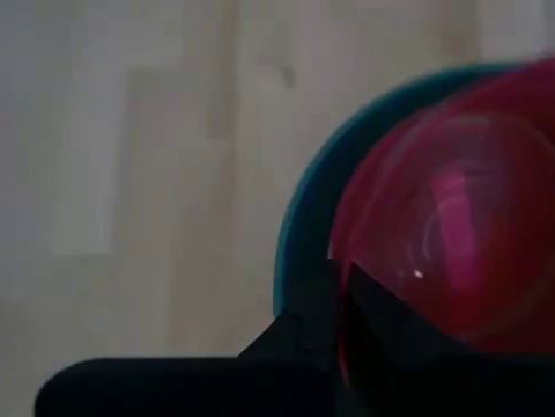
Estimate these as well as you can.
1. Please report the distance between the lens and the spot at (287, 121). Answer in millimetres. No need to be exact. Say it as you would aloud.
Two hundred sixty-two millimetres
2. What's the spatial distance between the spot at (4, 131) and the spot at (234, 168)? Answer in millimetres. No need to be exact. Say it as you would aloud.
One hundred eighty millimetres
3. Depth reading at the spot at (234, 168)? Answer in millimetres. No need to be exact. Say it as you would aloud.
Two hundred sixty-two millimetres
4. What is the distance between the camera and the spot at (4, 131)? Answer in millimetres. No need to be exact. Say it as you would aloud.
Two hundred ninety millimetres
